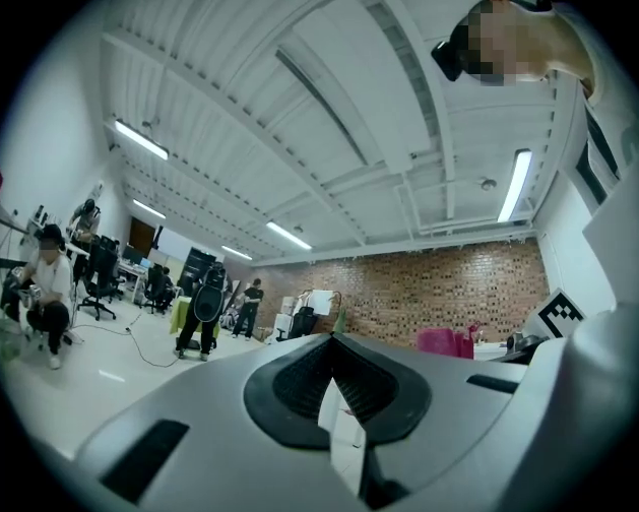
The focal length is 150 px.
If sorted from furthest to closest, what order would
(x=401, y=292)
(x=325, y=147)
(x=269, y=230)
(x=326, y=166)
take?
(x=269, y=230)
(x=401, y=292)
(x=326, y=166)
(x=325, y=147)

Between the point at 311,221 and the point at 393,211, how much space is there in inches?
68.06

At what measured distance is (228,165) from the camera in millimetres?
2168

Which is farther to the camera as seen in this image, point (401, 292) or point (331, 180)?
point (401, 292)

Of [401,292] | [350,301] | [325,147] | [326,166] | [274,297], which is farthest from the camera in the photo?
[274,297]

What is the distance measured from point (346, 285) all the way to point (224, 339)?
9.965 feet

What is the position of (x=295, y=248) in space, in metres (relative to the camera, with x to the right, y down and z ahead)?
(-0.791, -0.248, 4.954)

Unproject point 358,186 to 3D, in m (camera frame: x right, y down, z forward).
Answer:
(0.588, -1.081, 2.207)

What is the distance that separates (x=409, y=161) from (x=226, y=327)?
545.0 cm

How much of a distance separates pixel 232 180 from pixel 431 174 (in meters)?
3.264

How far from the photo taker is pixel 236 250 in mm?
5266

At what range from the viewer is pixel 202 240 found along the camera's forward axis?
4.974 m

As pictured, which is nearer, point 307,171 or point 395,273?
point 307,171

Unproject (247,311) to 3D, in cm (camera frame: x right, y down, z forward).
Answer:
(-185.4, 141.2, 363.4)

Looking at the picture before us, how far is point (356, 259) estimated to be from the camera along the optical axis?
11.410ft

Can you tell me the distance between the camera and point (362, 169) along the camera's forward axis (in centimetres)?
189.4

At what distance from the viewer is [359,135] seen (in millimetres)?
1231

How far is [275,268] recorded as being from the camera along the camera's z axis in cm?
540.9

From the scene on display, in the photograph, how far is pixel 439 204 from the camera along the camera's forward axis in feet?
6.627

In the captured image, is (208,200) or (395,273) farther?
(208,200)

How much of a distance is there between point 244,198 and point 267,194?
0.632 metres

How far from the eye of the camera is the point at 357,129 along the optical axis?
3.862ft

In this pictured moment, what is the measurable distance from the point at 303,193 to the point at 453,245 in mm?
2860
